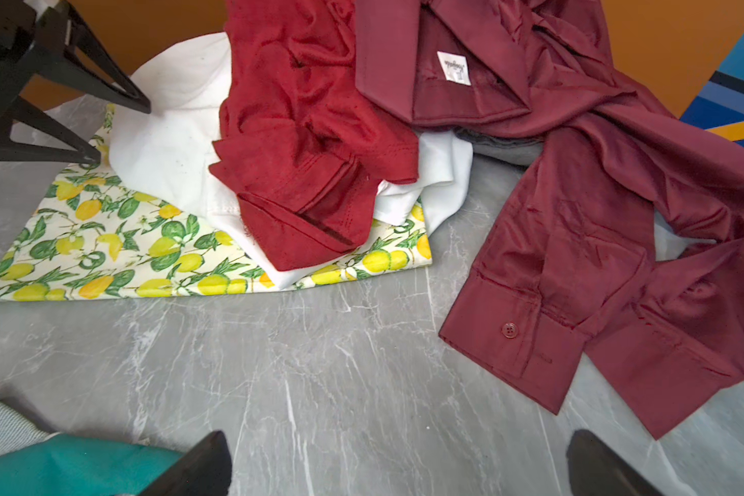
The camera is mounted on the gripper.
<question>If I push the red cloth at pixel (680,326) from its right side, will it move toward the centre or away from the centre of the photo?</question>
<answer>toward the centre</answer>
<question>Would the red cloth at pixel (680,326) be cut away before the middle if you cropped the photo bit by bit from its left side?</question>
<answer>no</answer>
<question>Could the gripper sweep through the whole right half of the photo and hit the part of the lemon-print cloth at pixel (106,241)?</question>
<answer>no</answer>
